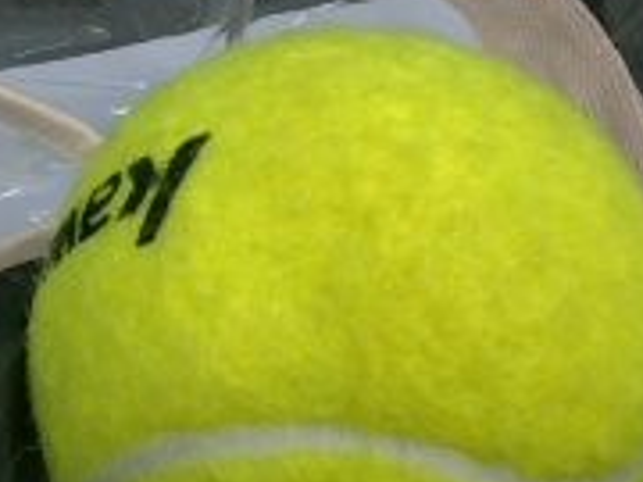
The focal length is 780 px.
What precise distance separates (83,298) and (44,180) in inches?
10.83

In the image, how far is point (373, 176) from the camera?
6.1cm

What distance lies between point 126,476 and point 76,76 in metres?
0.312

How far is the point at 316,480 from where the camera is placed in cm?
5.8

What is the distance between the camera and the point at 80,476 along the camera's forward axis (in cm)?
6.7

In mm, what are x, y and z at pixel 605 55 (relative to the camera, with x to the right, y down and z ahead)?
(70, -46, 199)

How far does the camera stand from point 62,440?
69 mm

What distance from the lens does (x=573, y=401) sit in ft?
0.195

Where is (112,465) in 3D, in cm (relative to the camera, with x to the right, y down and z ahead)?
(-1.8, 1.9, 6.4)

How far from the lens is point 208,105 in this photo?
71 millimetres

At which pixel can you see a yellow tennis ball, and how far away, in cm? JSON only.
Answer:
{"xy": [359, 351], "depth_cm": 5.8}

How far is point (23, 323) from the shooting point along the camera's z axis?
80 millimetres

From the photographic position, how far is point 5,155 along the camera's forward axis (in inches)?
12.70

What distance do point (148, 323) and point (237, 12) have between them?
0.763 feet
